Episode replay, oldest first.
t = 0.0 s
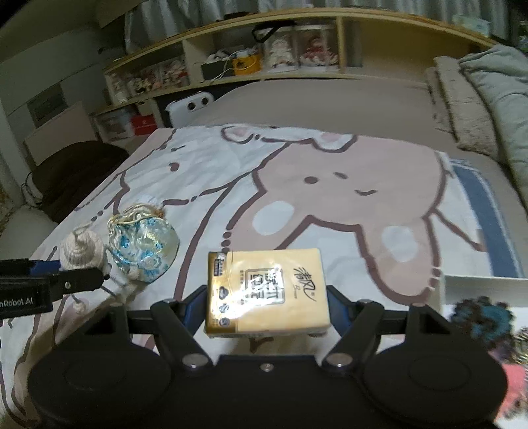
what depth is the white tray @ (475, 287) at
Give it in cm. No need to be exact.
17 cm
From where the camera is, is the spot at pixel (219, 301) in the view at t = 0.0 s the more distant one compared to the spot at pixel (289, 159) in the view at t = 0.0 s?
nope
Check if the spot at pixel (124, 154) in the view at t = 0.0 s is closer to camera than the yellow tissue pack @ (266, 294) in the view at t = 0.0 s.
nope
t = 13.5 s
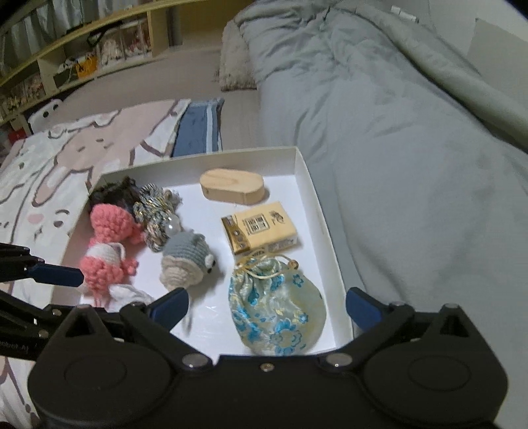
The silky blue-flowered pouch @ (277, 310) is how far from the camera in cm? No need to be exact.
21 cm
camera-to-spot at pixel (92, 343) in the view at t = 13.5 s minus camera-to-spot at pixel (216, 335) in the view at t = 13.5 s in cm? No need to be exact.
-17 cm
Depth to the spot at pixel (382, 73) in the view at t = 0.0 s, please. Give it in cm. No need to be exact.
83 cm
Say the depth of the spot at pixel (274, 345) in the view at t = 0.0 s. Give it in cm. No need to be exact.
21 cm
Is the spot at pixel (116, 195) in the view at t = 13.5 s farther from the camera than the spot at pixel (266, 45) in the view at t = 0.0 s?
nope
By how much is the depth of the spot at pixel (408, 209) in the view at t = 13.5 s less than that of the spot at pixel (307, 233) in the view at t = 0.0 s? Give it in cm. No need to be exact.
12 cm
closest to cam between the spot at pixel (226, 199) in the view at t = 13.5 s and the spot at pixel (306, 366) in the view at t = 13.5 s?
the spot at pixel (306, 366) in the view at t = 13.5 s
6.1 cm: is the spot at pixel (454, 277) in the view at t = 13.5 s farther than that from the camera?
yep
